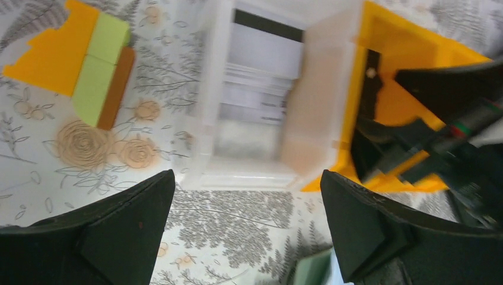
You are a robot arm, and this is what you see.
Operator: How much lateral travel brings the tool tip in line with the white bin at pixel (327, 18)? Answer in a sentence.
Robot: Lining my fingers up with the white bin at pixel (327, 18) takes a sideways move of 7.2 cm right.
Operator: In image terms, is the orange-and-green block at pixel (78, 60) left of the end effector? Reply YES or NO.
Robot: YES.
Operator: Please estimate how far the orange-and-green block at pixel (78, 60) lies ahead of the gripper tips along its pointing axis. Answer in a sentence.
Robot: The axial distance from the jaws to the orange-and-green block at pixel (78, 60) is 7.5 cm.
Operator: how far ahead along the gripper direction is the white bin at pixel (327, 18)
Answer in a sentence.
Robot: The approach depth from the fingertips to the white bin at pixel (327, 18) is about 16.1 cm.
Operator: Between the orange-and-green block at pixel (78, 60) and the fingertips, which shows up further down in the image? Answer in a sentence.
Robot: The fingertips are further down in the image.
